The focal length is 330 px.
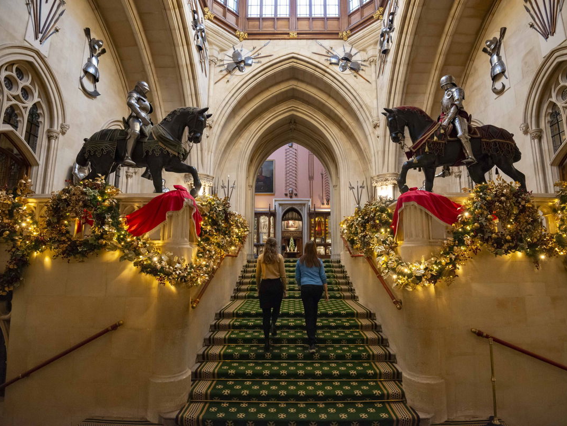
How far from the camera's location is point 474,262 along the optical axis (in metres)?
3.67

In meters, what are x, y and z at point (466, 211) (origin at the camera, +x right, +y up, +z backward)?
(1.97, 0.01, -3.56)

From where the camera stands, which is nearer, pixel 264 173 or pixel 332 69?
pixel 332 69

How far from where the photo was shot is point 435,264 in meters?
3.41

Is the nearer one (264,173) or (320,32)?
(320,32)

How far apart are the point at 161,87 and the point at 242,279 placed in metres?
6.53

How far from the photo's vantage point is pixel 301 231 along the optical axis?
17661 mm

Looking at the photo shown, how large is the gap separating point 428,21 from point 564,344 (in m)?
8.42

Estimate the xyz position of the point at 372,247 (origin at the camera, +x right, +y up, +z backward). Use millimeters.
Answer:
(1123, -429, -4181)

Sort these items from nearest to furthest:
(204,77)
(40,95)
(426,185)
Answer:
(426,185)
(40,95)
(204,77)

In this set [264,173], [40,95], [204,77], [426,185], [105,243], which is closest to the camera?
[105,243]

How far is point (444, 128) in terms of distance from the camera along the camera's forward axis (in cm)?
489

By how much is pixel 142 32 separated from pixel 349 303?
28.2 feet

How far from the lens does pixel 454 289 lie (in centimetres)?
363

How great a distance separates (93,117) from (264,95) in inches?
236

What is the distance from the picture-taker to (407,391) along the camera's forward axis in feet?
11.4

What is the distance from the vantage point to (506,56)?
7570 millimetres

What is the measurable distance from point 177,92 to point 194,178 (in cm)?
638

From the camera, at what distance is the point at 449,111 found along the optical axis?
492 cm

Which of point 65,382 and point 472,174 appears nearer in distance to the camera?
point 65,382

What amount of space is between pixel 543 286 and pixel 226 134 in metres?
9.88

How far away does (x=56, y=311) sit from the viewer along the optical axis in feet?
12.1

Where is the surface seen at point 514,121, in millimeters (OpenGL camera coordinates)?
(5044, 1995, -7208)
